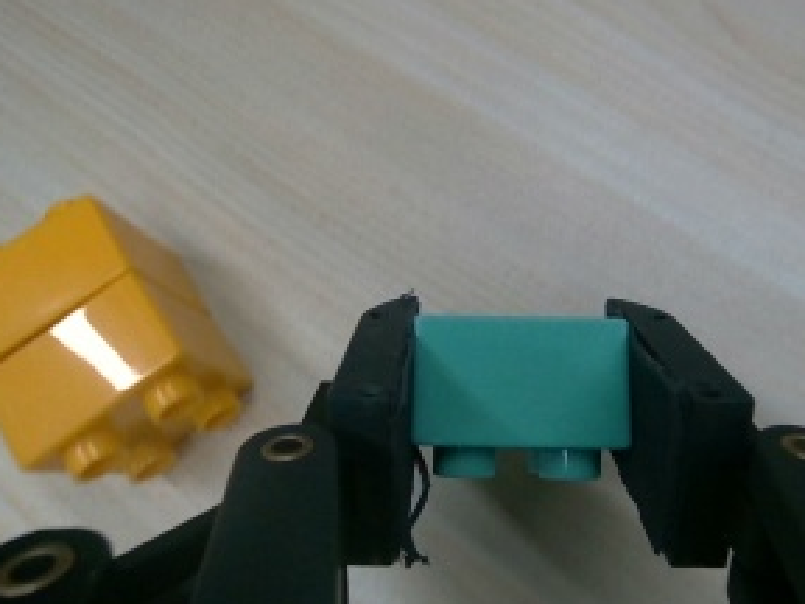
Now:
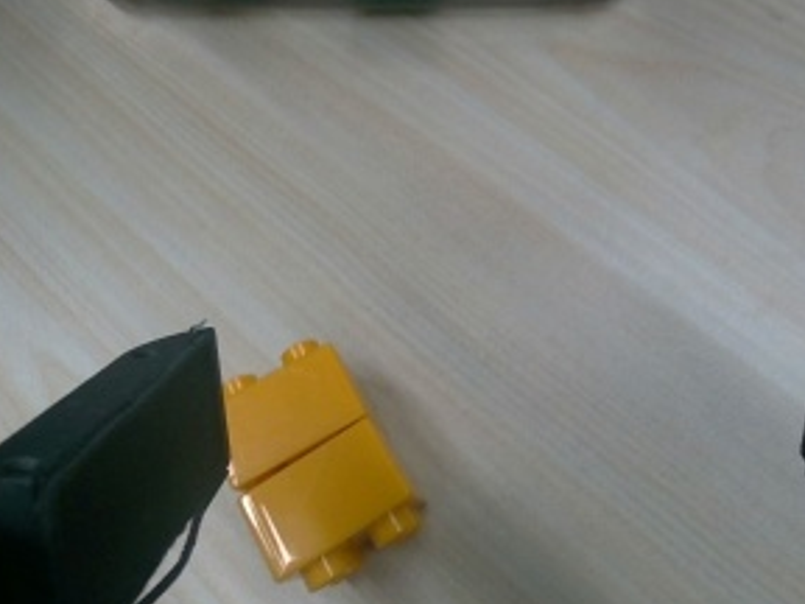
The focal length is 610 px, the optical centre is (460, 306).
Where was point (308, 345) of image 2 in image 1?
[69, 201]
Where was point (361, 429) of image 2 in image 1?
[124, 286]
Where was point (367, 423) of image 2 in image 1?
[131, 279]
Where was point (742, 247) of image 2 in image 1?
[615, 67]
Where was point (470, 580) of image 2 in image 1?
hidden
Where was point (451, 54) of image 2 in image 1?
out of view
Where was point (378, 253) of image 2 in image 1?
[198, 117]
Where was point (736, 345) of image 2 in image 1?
[608, 176]
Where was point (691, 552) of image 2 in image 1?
hidden
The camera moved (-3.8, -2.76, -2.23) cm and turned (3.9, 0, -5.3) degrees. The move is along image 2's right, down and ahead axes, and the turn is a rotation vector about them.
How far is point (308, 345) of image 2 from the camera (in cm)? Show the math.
Match in image 1: (69, 201)
Lens distortion: small
Without the rotation = (69, 201) rotated by (-3.9, 0, 5.3) degrees = (83, 208)
Shift in x = 83 - 308 = -225 px
Pixels from centre = 83 - 460 = -377 px
Depth = (focal length * move right - pixels from centre * move ahead) / shift = (610 * (-3.8) - (-377) * (-2.23)) / (-225) = (-2318 - 840.71) / (-225) = -3158.71 / (-225) = 14.0 cm
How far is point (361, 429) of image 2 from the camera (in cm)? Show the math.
Match in image 1: (124, 286)
Lens distortion: small
Without the rotation = (124, 286) rotated by (-3.9, 0, 5.3) degrees = (126, 297)
Shift in x = 126 - 361 = -235 px
Pixels from centre = 126 - 460 = -334 px
Depth = (focal length * move right - pixels from centre * move ahead) / shift = (610 * (-3.8) - (-334) * (-2.23)) / (-235) = (-2318 - 744.82) / (-235) = -3062.82 / (-235) = 13.0 cm
